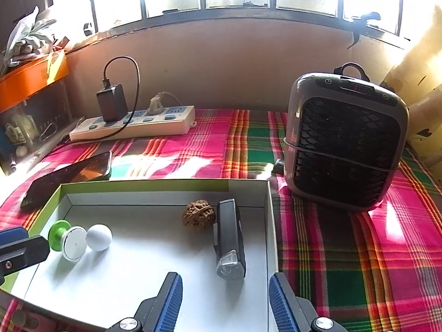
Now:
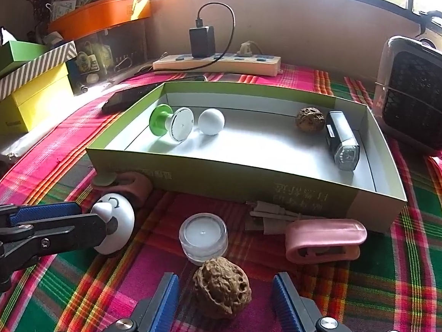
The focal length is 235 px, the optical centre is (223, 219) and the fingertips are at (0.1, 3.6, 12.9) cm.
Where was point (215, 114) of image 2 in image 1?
[100, 231]
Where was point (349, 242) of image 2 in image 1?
out of view
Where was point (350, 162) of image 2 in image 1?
[236, 272]
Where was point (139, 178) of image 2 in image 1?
[41, 321]
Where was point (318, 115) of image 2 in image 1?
[204, 212]
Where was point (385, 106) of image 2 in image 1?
[296, 169]
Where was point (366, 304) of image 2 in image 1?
out of view
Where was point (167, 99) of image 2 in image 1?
[69, 200]
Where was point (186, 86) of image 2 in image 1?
[80, 187]
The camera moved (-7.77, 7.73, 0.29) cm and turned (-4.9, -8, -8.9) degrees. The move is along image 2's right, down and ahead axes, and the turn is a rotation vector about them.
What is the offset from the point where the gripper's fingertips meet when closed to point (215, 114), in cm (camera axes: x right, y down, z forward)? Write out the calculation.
In image 1: (100, 231)
Lens distortion: too large to triangulate
Depth ≈ 20.4 cm
Right of the camera ≈ -0.7 cm
Down from the camera ≈ -9.8 cm
Offset = (right, down, depth) - fingertips = (-0.7, -9.8, 20.4) - (0.1, 3.6, 12.9) = (-0.8, -13.4, 7.5) cm
Would closing now pinch that exact spot? no
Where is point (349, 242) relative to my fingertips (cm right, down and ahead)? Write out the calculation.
In image 1: out of view, so can't triangulate
Depth ≈ 11.1 cm
Right of the camera ≈ 6.7 cm
Down from the camera ≈ 1.2 cm
Offset = (right, down, depth) - fingertips = (6.7, 1.2, 11.1) - (0.1, 3.6, 12.9) = (6.6, -2.4, -1.8) cm
Would closing now pinch that exact spot? no
